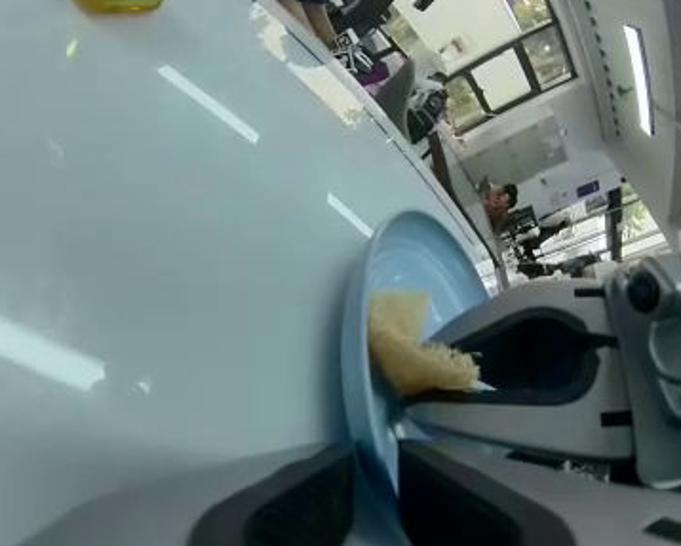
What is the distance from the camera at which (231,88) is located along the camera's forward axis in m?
0.160

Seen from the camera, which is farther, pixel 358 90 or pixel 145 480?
pixel 358 90

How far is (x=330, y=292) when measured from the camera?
160 mm

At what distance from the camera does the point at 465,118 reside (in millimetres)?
4025

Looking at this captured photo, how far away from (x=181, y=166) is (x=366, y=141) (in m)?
0.202

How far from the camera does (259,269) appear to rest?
0.131 m

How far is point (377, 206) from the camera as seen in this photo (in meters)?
0.241

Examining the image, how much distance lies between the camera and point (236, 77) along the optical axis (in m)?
0.167

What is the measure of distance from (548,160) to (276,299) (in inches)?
197.94

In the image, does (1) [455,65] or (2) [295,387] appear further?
(1) [455,65]

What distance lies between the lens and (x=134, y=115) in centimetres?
10.7

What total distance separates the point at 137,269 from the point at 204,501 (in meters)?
0.081

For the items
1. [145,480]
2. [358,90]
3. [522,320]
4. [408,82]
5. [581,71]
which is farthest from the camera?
[581,71]

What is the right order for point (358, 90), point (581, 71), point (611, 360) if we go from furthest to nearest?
1. point (581, 71)
2. point (358, 90)
3. point (611, 360)

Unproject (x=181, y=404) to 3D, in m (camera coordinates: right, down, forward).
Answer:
(-0.054, 0.042, 0.084)

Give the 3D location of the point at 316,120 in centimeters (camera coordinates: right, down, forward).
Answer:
(-2.0, -12.2, 22.0)

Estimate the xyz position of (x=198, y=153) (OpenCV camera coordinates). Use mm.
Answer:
(-67, -57, 128)

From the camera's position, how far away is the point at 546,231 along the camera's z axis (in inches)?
189.43

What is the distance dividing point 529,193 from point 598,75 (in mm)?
2177

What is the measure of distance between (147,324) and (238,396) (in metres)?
0.041

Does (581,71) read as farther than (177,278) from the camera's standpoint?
Yes

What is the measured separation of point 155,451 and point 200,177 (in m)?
0.110

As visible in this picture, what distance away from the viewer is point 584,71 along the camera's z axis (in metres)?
2.842
